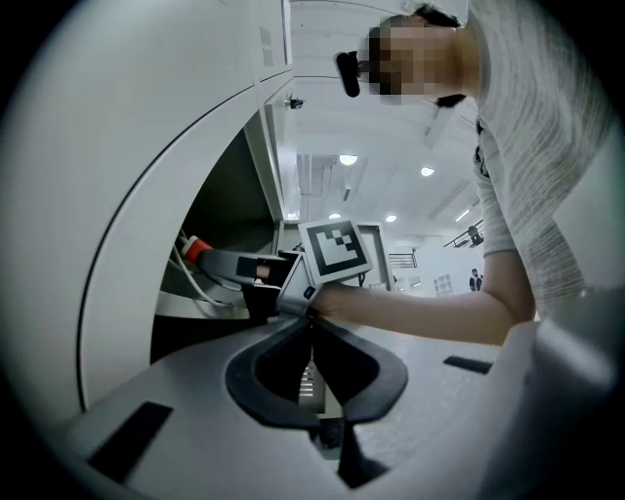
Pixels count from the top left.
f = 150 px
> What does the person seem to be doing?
Reaching into an open cabinet with a hand-held gripper
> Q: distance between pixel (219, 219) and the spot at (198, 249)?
26.7 cm
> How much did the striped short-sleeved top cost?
The photo can't show what the top cost, so I can't tell.
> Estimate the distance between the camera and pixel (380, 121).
116.3 cm
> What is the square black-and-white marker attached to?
It is on the device at the person's hand.
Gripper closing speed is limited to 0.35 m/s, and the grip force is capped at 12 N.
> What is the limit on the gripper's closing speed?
The gripper's closing speed is limited to 0.35 m/s.
